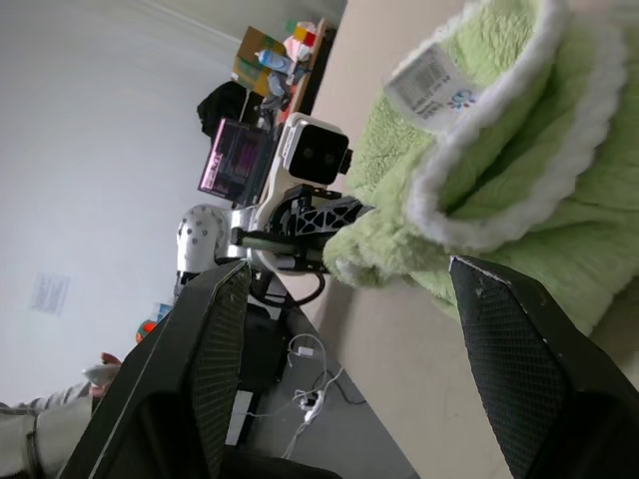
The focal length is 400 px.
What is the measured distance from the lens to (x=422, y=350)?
223 millimetres

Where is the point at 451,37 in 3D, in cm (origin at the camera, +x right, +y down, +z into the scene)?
(5.7, -8.8, 16.8)

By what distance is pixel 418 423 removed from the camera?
0.209m

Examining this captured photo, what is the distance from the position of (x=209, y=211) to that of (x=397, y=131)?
229 mm

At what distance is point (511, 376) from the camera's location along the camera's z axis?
7.3 cm

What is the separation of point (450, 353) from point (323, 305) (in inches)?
7.90

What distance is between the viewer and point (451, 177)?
4.71 inches

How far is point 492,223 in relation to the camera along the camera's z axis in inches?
4.73

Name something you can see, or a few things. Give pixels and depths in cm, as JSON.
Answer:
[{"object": "white label", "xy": [431, 79], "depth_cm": 17.0}]

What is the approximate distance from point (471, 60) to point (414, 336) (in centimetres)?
15.0

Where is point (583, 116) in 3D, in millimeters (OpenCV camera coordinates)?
(76, -37, 113)

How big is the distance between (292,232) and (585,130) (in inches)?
7.76

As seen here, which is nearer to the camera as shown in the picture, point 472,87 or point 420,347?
point 472,87

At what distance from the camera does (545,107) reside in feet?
0.400

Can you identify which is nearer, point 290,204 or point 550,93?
point 550,93

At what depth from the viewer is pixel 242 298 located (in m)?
0.094

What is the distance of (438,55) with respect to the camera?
0.556 feet

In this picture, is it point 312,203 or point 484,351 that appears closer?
point 484,351
